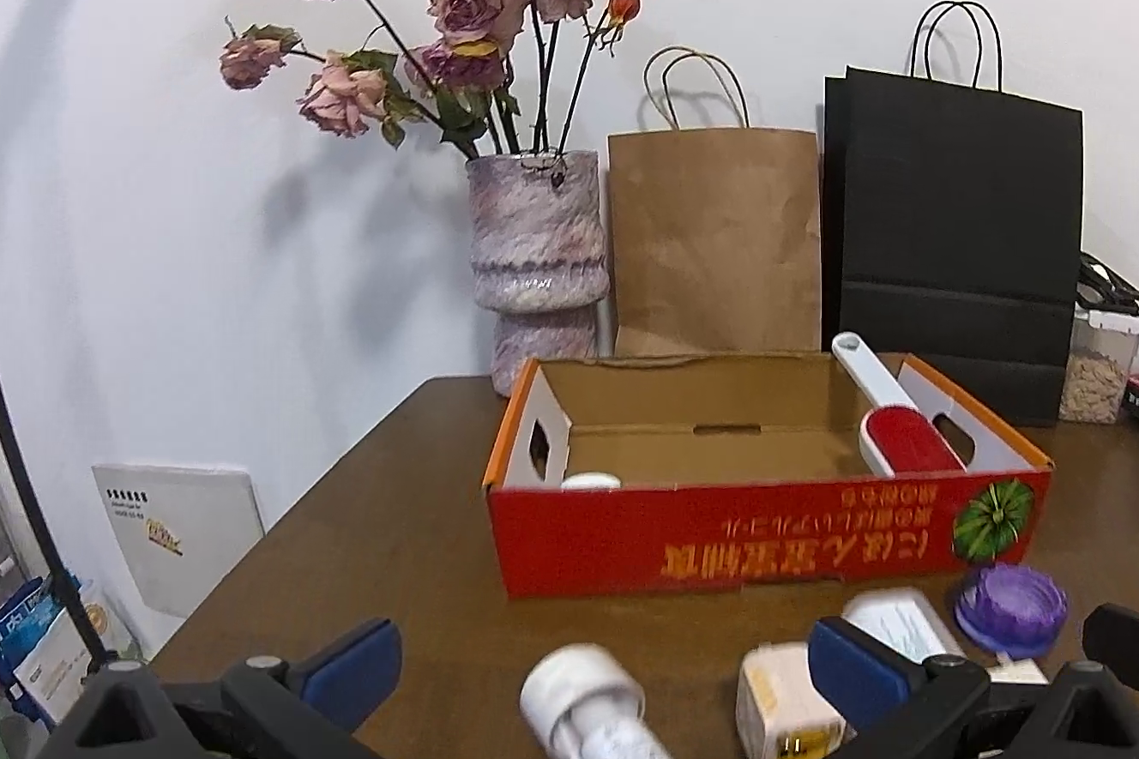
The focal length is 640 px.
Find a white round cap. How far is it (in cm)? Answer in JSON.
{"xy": [578, 672], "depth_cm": 23.6}
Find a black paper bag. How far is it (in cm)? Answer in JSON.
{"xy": [950, 189], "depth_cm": 47.9}
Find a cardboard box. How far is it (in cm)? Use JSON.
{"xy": [736, 460], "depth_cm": 49.5}
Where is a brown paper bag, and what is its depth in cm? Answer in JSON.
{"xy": [712, 212], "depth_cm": 56.7}
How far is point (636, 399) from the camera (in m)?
0.533
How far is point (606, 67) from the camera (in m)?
0.570
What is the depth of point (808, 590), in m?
0.341
